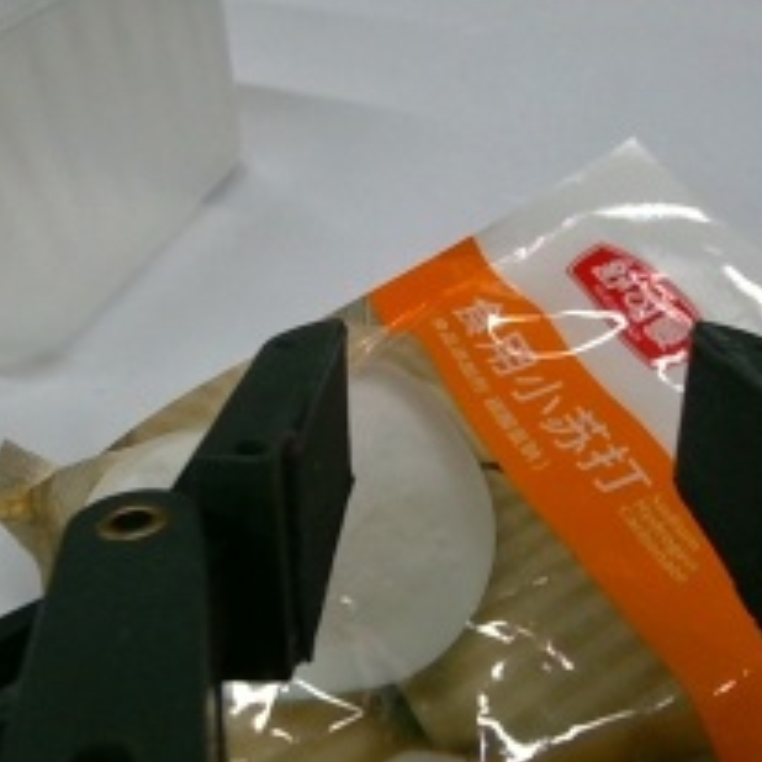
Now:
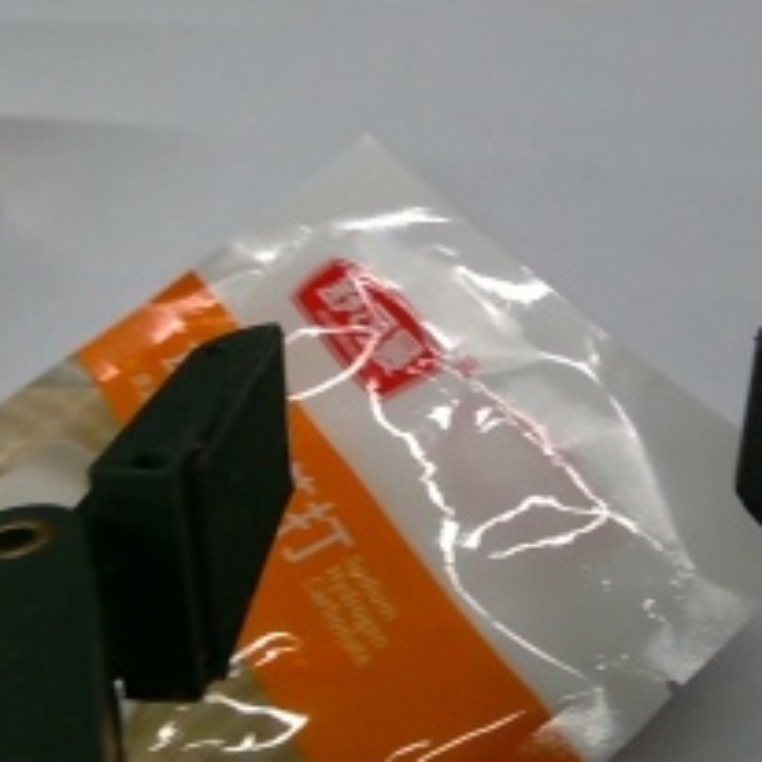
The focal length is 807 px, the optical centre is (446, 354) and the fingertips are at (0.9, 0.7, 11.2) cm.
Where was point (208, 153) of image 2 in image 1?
[438, 141]
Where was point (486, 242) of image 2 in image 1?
[747, 244]
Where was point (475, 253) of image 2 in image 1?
[738, 252]
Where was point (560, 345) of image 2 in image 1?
out of view
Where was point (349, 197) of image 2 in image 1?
[615, 191]
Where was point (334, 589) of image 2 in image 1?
[644, 519]
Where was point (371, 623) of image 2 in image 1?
[680, 550]
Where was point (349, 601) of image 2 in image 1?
[658, 530]
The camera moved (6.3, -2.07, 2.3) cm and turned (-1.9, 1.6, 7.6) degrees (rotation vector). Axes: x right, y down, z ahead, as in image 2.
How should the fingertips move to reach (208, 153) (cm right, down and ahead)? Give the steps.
In image 1: (438, 141)
Lens distortion: small
With the camera's turn undone = (438, 141) rotated by (1.9, -1.6, -7.6) degrees = (385, 116)
Parallax in x = 385 − 208 = 177 px
Pixels from centre = 385 − 446 = -61 px
Depth = (focal length × move right − pixels from centre × move ahead) / parallax = (807 × 6.3 − (-61) × 2.3) / 177 = (5084.1 − (-140.3)) / 177 = 5224.4 / 177 = 29.5 cm
Right of the camera = (x − centre x) × depth / focal length = (208 − 446) × 29.5 / 807 = -8.7 cm
Down from the camera = (y − centre y) × depth / focal length = (153 − 354) × 29.5 / 807 = -7.3 cm
From the fingertips = (right, down, depth) − fingertips = (-8.7, -7.3, 29.5) − (0.9, 0.7, 11.2) = (-9.6, -8.0, 18.3) cm
Between the fingers? no
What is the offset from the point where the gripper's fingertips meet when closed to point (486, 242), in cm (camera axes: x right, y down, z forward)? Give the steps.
In image 1: (747, 244)
Lens distortion: small
With the camera's turn undone = (747, 244) rotated by (1.9, -1.6, -7.6) degrees = (705, 181)
Parallax in x = 705 − 486 = 219 px
Pixels from centre = 705 − 446 = 259 px
Depth = (focal length × move right − pixels from centre × move ahead) / parallax = (807 × 6.3 − 259 × 2.3) / 219 = (5084.1 − 595.7) / 219 = 4488.4 / 219 = 20.5 cm
Right of the camera = (x − centre x) × depth / focal length = (486 − 446) × 20.5 / 807 = 1.0 cm
Down from the camera = (y − centre y) × depth / focal length = (242 − 354) × 20.5 / 807 = -2.8 cm
From the fingertips = (right, down, depth) − fingertips = (1.0, -2.8, 20.5) − (0.9, 0.7, 11.2) = (0.1, -3.5, 9.3) cm
Between the fingers? no
